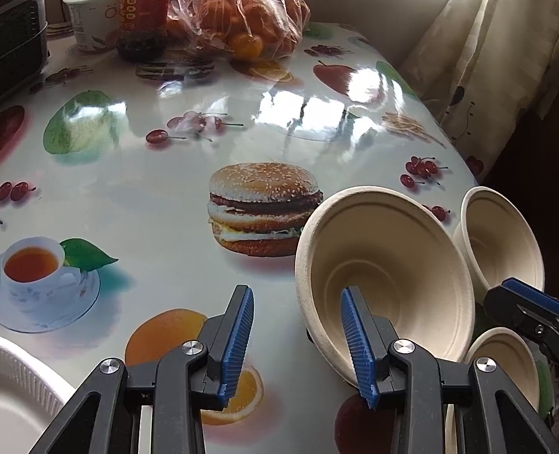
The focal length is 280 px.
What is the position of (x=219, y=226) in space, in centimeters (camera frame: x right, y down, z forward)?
(-4.1, 0.0, 19.0)

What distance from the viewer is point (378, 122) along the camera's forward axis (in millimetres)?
308

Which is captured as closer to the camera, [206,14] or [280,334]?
[280,334]

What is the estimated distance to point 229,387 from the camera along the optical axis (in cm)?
7.2

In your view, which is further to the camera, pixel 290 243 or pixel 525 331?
pixel 290 243

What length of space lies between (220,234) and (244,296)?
3.24 inches

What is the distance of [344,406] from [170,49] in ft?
1.319

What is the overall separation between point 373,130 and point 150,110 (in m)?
0.237

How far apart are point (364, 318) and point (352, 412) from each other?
105mm

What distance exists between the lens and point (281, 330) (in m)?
0.167

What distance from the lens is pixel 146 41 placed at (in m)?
0.246

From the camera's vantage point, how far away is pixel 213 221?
191mm

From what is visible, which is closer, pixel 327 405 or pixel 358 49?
pixel 327 405

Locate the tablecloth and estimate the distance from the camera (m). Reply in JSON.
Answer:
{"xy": [306, 116], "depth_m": 0.277}

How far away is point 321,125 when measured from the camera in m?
0.275

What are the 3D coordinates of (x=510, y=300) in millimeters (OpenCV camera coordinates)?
(121, 40, 108)

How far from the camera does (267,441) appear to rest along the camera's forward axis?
12.9 centimetres

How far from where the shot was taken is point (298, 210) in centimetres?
21.4
